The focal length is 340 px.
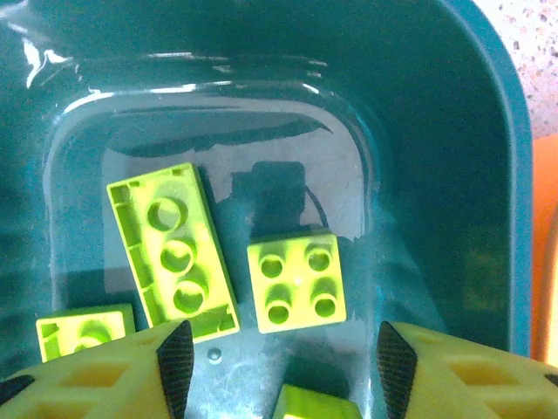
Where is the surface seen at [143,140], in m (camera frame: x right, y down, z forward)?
(-0.053, -0.028, 0.133)

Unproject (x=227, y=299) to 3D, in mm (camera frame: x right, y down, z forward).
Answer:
(-20, 32, 128)

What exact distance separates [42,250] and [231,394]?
9.8 cm

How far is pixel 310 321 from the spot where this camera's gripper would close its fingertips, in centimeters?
3.1

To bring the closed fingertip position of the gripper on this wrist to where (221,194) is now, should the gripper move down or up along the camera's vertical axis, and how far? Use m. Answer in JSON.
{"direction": "up", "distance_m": 0.042}

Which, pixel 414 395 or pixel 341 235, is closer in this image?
pixel 414 395

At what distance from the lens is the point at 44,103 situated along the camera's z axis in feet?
0.398

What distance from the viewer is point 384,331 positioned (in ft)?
0.290

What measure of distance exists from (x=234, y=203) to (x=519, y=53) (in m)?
0.130

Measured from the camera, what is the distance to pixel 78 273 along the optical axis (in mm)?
138

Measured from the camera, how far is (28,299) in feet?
0.444

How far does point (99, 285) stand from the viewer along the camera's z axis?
0.454 ft

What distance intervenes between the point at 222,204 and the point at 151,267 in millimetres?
36

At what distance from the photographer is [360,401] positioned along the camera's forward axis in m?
0.144

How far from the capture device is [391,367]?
0.084m

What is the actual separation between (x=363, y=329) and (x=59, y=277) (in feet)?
0.413

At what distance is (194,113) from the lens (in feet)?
0.435

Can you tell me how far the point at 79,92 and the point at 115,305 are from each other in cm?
8.3

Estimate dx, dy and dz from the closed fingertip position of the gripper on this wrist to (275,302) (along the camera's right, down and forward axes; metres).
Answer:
(-0.003, -0.004, 0.024)

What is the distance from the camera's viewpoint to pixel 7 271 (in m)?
0.130

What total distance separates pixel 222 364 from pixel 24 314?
8.2 centimetres

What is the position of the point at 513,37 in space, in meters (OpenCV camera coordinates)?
(0.094, -0.070, 0.136)

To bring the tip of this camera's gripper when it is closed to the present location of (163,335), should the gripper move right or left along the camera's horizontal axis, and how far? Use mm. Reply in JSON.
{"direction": "left", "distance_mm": 29}

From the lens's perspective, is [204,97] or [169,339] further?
[204,97]

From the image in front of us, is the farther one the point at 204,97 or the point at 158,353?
the point at 204,97

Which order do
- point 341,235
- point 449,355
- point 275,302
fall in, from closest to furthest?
point 449,355, point 275,302, point 341,235

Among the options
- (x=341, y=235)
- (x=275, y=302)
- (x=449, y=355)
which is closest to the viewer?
(x=449, y=355)
